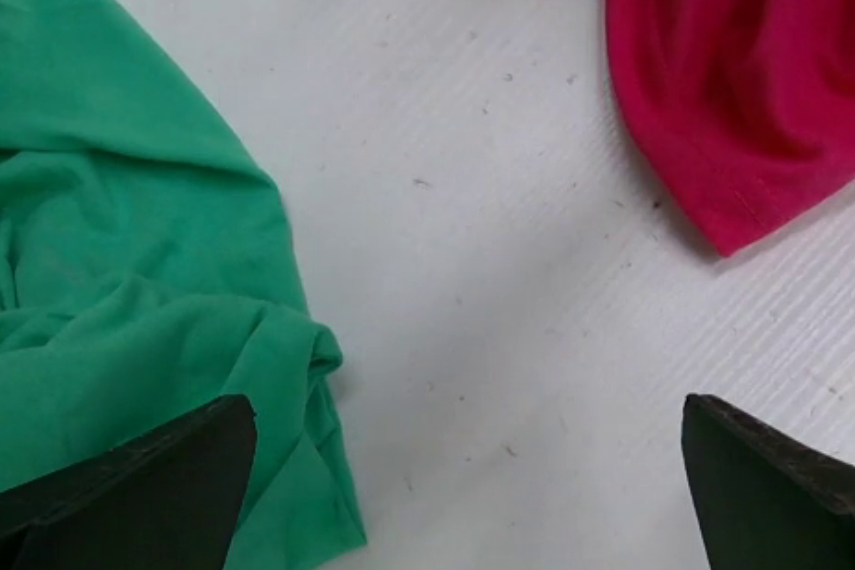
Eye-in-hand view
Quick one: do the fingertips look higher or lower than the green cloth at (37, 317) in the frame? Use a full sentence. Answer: The fingertips are lower in the frame.
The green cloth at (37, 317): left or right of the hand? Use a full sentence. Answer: The green cloth at (37, 317) is positioned to the gripper's left.
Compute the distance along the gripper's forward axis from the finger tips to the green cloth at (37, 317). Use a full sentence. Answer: The along-axis distance from the fingertips to the green cloth at (37, 317) works out to 4.7 cm.
